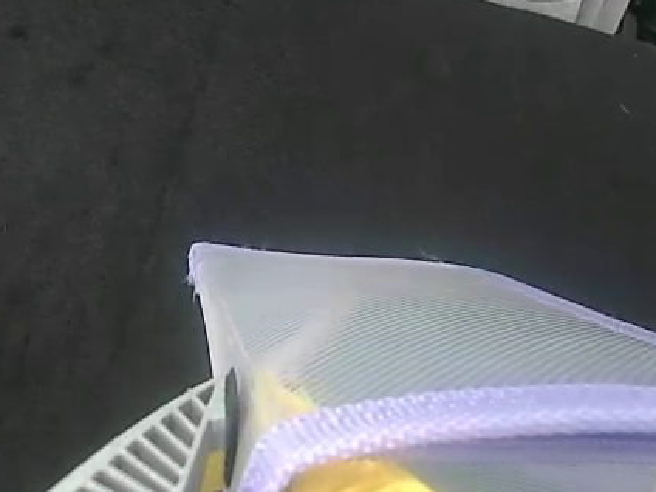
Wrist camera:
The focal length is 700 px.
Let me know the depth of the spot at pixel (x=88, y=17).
0.298 m.
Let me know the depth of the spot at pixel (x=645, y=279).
0.282 m.
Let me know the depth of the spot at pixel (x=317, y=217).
0.284 m.
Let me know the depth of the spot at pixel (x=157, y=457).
0.105 m.
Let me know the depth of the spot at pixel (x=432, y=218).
0.285 m.
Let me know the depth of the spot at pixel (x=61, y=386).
0.259 m.
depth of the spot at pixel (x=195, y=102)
0.293 m.
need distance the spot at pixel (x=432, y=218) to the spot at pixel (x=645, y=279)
0.087 m.
